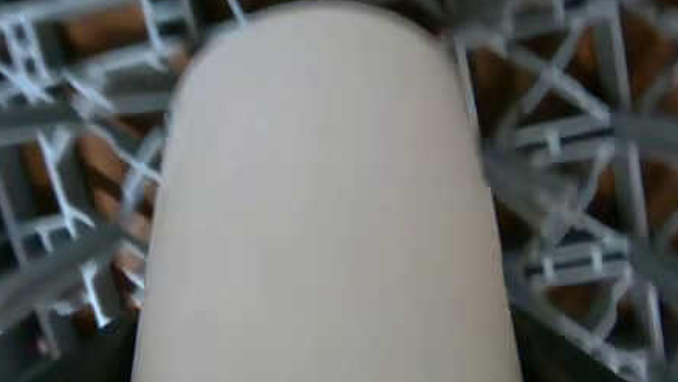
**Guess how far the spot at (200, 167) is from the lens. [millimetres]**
79 mm

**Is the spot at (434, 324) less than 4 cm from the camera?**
no

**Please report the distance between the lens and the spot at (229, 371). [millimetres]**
65 mm

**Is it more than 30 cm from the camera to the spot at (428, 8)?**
no

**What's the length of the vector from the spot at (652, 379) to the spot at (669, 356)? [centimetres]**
1.2 cm

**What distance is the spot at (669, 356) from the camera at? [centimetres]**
21.0 cm

